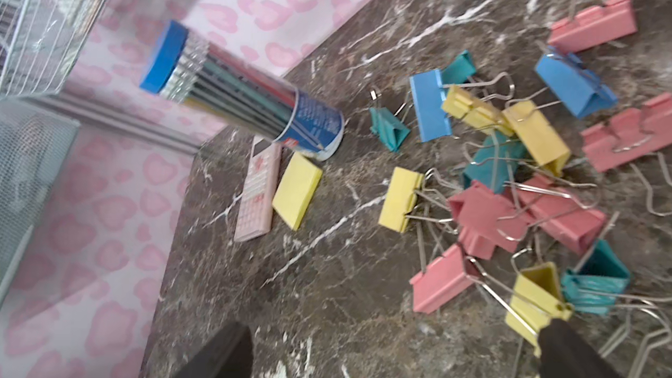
If a cover slid in from the right edge of the image, would the blue binder clip at pixel 574,83 be hidden before or after the yellow clip at pixel 405,183?
=> Before
Which side of the yellow clip at pixel 405,183, right or left as the camera sees it, would you poke so that it slides closer to the pink clip at pixel 638,132?
=> Left
If this image loads line by line from the top down, which of the blue binder clip at pixel 574,83 or the yellow clip at pixel 405,183 appears on screen first?
=> The blue binder clip
Which half of a non-mirrored copy of this photo contains the pink clip at pixel 638,132, left or right?
=> Right
If the gripper sweeps from the far right of the camera view to the far left, does it pass the blue binder clip at pixel 574,83 after or before passing its current position?
=> Before
